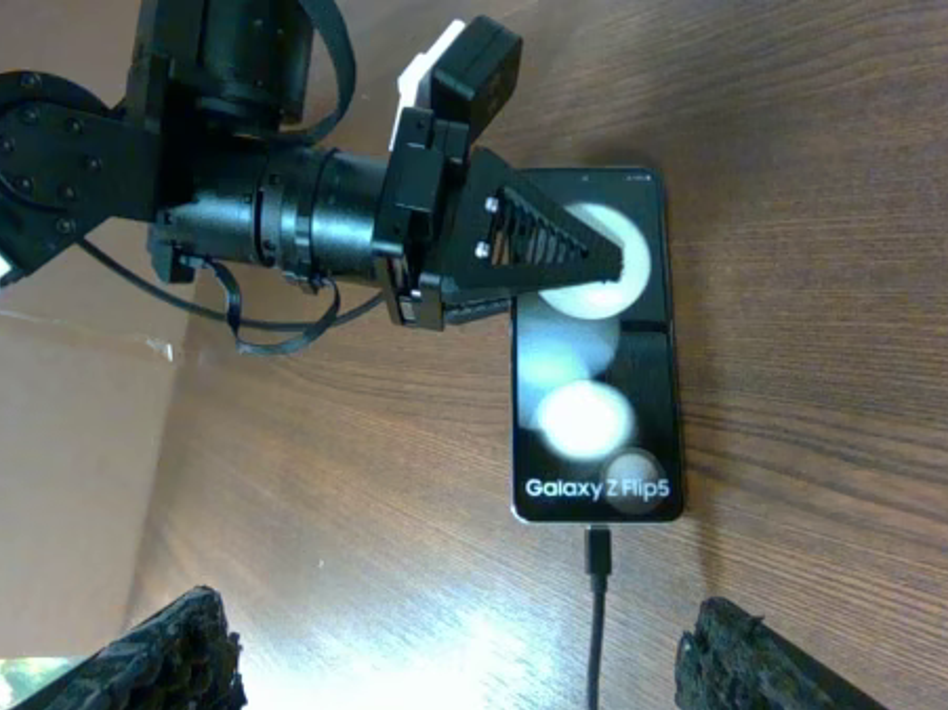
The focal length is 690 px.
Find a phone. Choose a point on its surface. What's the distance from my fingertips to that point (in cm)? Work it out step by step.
Where the fingertips would meet: at (463, 626), depth ≈ 9.5 cm
Phone: at (593, 349), depth ≈ 30.1 cm
Ahead = object depth − fingertip depth = 30.1 − 9.5 = 20.6 cm
Right of the fingertips ≈ 5.7 cm
Down from the fingertips ≈ -4.6 cm
Straight-line distance = √(ahead² + right² + down²) = √(20.6² + 5.7² + (-4.6)²) = 21.9 cm
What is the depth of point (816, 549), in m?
0.24
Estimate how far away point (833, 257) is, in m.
0.26
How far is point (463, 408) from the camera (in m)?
0.41
